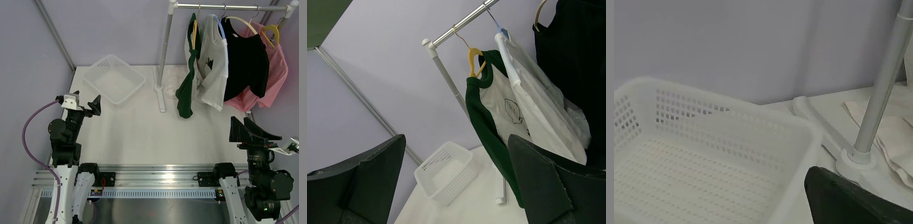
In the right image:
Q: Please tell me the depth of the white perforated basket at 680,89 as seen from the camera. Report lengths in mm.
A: 643 millimeters
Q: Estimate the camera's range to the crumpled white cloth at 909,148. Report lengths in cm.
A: 69.8 centimeters
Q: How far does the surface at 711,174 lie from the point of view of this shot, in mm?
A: 620 millimeters
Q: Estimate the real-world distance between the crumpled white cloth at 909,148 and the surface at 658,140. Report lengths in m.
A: 0.431 meters
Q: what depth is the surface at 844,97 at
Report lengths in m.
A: 0.820 meters
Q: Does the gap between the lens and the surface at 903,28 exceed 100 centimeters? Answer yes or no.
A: no
